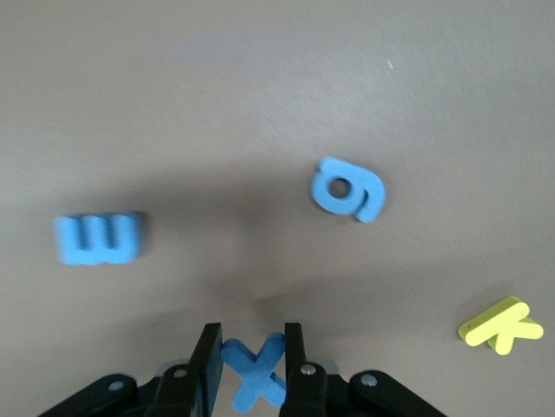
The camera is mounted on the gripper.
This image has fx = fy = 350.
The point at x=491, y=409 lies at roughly 181 mm from the camera.
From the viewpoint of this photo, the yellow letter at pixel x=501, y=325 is 167 mm away.
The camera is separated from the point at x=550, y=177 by 162 mm.
